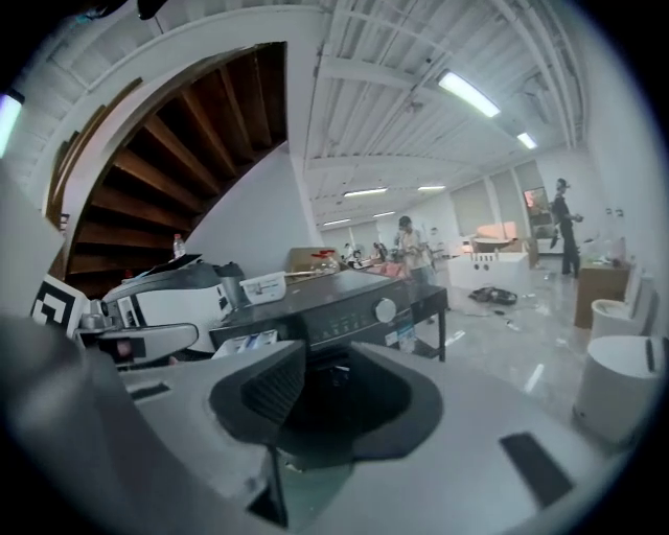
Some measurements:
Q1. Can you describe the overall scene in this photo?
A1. This is a wide fisheye view of a bright indoor workspace with white walls, a white ceiling and a shiny floor. A dark appliance with a control panel sits close to the camera, with a staircase rising on the left. A few people are standing farther back among tables and equipment.

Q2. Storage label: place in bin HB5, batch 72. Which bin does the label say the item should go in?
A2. The label says it should go in bin HB5.

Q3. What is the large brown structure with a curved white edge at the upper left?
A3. A curved staircase

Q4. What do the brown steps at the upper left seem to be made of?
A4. Wood

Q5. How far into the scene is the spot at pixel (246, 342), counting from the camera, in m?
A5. about 0.36 m

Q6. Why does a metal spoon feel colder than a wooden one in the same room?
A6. Metal conducts heat away from your hand faster than wood does, so it feels colder.

